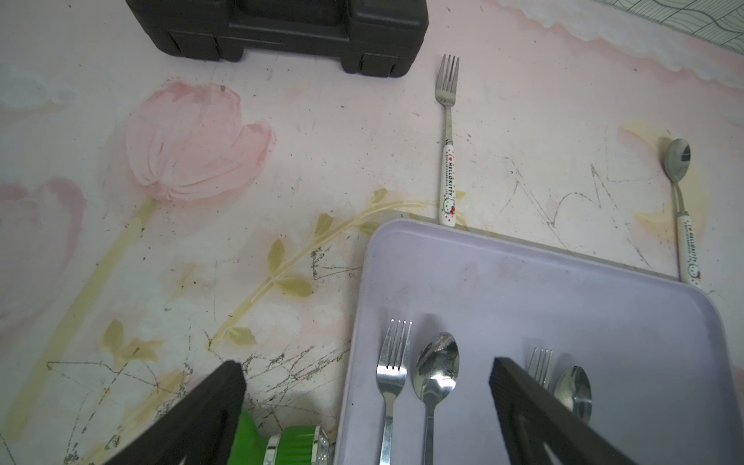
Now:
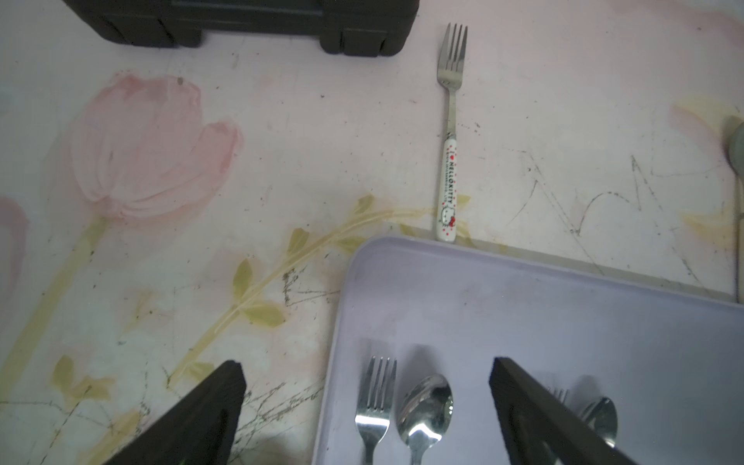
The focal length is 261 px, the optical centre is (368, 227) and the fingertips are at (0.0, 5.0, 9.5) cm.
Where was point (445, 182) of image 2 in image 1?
[446, 179]
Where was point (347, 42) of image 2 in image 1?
[364, 64]
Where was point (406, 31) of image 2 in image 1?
[412, 58]
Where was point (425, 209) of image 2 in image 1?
[429, 201]
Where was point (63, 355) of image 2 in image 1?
[114, 319]
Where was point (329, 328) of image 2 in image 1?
[351, 298]
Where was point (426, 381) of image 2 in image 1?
[438, 339]
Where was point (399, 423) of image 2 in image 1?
[413, 380]
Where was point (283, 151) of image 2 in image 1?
[310, 149]
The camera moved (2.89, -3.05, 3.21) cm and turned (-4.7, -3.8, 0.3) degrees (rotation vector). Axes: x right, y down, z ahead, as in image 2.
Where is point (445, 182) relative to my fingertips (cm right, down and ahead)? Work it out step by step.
Match in image 1: (446, 179)
Lens distortion: small
Corrected for the turn = (446, 179) rotated by (4.7, 3.8, -0.3) degrees = (467, 155)
Parallax in y = 155 − 182 = -27 px
Pixels from centre = 155 − 227 = -72 px
Depth = (focal length × move down − pixels from centre × move ahead) / parallax = (261 × (-3.05) − (-72) × 3.21) / (-27) = (-796.05 − (-231.12)) / (-27) = -564.93 / (-27) = 20.9 cm
Right of the camera ≈ 6.2 cm
Down from the camera ≈ -3.3 cm
From the fingertips = (right, down, depth) − fingertips = (6.2, -3.3, 20.9) − (0.0, 5.0, 9.5) = (6.2, -8.3, 11.4) cm
Between the fingers? no
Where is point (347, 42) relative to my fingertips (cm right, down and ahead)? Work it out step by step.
Match in image 1: (364, 64)
Lens distortion: small
Corrected for the turn = (364, 64) rotated by (4.7, 3.8, -0.3) degrees = (381, 32)
Parallax in x = 381 − 347 = 34 px
Pixels from centre = 381 − 368 = 13 px
Depth = (focal length × move right − pixels from centre × move ahead) / parallax = (261 × 2.89 − 13 × 3.21) / 34 = (754.29 − 41.73) / 34 = 712.56 / 34 = 21.0 cm
Right of the camera ≈ -1.7 cm
Down from the camera ≈ -14.0 cm
From the fingertips = (right, down, depth) − fingertips = (-1.7, -14.0, 21.0) − (0.0, 5.0, 9.5) = (-1.7, -19.0, 11.5) cm
Between the fingers? no
